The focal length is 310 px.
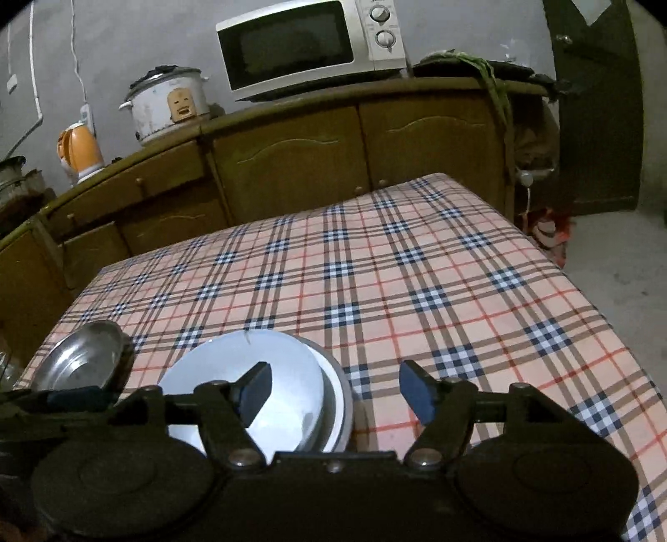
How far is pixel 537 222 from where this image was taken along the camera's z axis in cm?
92.5

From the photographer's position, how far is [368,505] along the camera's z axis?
0.144ft

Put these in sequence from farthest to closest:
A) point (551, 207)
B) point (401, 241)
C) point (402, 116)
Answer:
point (551, 207) > point (402, 116) > point (401, 241)

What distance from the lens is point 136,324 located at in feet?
1.363

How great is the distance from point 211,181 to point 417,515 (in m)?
0.836

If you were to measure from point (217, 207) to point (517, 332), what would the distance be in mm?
759

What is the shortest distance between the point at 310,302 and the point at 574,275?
1.116 meters

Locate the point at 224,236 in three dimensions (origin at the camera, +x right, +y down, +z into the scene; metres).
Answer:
(-0.231, -0.118, 0.613)

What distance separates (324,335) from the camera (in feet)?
1.073

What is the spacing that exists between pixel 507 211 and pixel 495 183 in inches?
3.90

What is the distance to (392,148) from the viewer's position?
2.238 feet

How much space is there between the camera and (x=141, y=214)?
2.528 ft

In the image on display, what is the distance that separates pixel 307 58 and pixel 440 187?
18.40 inches

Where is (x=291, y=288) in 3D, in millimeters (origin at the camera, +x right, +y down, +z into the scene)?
(-58, -6, 416)

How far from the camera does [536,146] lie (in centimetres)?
76.9

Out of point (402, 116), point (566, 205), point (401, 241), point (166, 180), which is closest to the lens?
point (401, 241)

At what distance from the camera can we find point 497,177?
0.711 m

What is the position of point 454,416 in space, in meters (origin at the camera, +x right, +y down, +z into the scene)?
(0.031, 0.032, 0.071)

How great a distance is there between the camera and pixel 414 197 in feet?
1.930

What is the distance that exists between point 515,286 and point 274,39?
77.4 centimetres

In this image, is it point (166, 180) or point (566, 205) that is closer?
point (166, 180)

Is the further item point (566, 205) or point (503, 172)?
point (566, 205)
